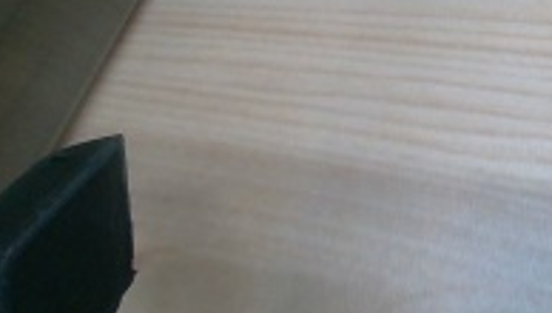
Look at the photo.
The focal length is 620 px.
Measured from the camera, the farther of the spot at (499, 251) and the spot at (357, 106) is the spot at (357, 106).
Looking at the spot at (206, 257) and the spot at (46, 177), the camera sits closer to the spot at (46, 177).
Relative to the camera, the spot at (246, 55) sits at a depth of 15.7 cm.
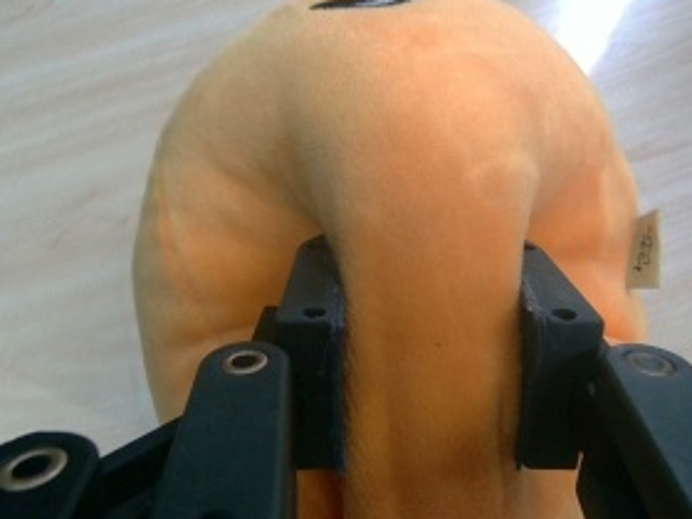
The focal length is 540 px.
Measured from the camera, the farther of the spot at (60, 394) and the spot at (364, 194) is the spot at (60, 394).
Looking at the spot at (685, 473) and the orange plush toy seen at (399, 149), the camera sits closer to the spot at (685, 473).
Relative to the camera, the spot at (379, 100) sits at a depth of 8.9 cm.
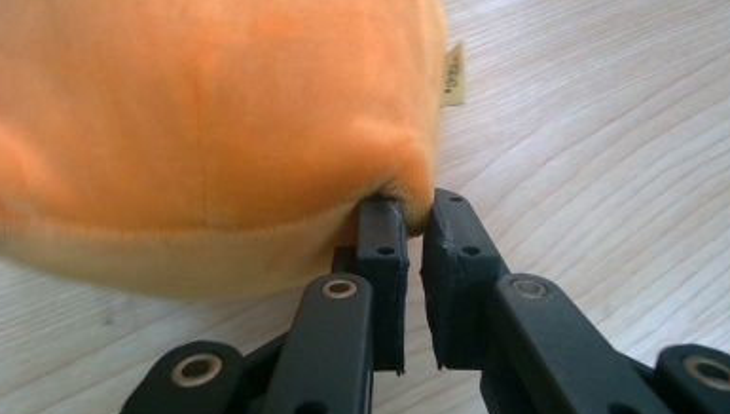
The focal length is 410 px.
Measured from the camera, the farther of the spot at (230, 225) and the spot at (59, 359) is the spot at (59, 359).
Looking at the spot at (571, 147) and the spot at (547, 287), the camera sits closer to the spot at (547, 287).
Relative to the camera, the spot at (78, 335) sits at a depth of 14.4 cm.
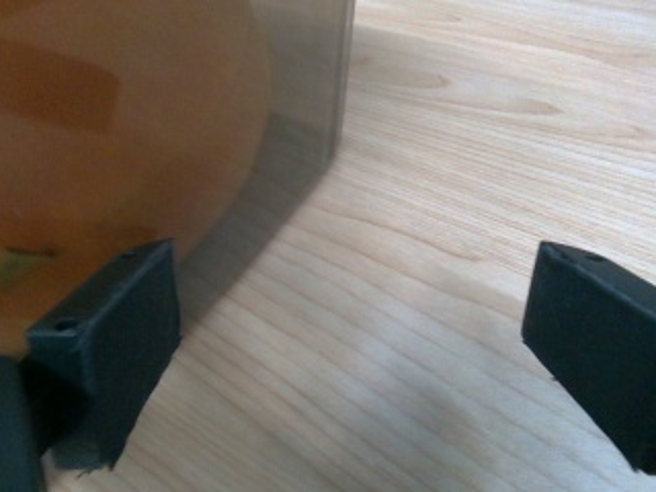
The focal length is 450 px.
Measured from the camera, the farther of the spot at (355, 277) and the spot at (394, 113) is the spot at (394, 113).
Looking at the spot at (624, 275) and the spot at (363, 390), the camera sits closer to the spot at (624, 275).
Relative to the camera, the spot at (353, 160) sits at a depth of 18.1 cm.
